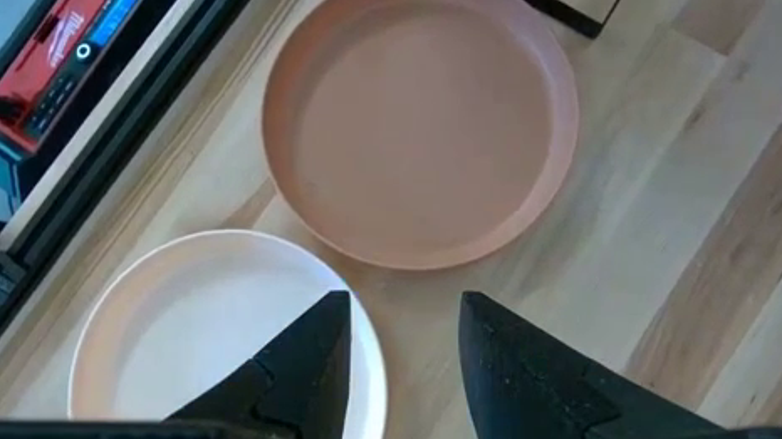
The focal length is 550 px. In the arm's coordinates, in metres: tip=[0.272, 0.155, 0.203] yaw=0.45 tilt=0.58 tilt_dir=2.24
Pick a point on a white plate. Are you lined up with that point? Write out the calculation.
White plate: at (212, 294)
Going straight down, the gripper lands at: (433, 332)
Error right in the image ≈ -0.135 m
Error up in the image ≈ 0.024 m
Image right, in the arm's axes = (cos(yaw), sin(yaw)) = (cos(0.45), sin(0.45)) = (0.900, 0.435)
Image up, in the arm's axes = (-sin(yaw), cos(yaw)) = (-0.435, 0.900)
Move = error right · image right + error up · image up = -0.135 · (0.900, 0.435) + 0.024 · (-0.435, 0.900) = (-0.132, -0.037) m
Target = tip + move = (0.272, 0.155) + (-0.132, -0.037) = (0.140, 0.118) m
Distance to move = √((-0.132)² + (-0.037)²) = 0.137 m
Lined up (within 0.02 m)? 0.137 ≥ 0.02, so no
